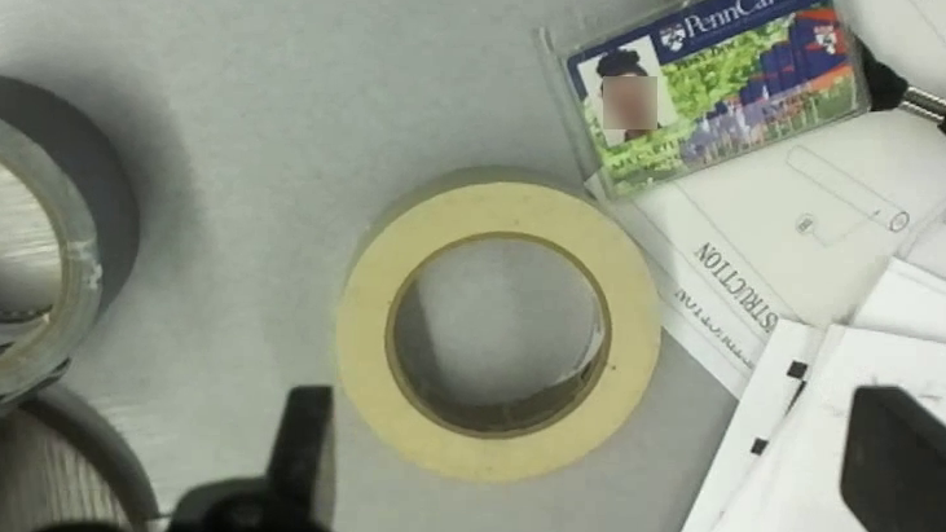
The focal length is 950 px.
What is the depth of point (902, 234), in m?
0.356
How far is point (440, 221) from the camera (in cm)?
32.7
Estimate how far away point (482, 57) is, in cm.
32.9
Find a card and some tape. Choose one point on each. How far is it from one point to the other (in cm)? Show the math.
Card: at (709, 74), depth ≈ 32.1 cm
Tape: at (501, 453), depth ≈ 36.4 cm
Difference in the image plane ≈ 15.1 cm
Depth difference = 36.4 - 32.1 = 4.3 cm
Straight-line distance = √(difference in the image plane² + depth difference²) = √(15.1² + 4.3²) = 15.7 cm
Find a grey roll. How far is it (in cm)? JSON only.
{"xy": [95, 190], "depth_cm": 31.1}
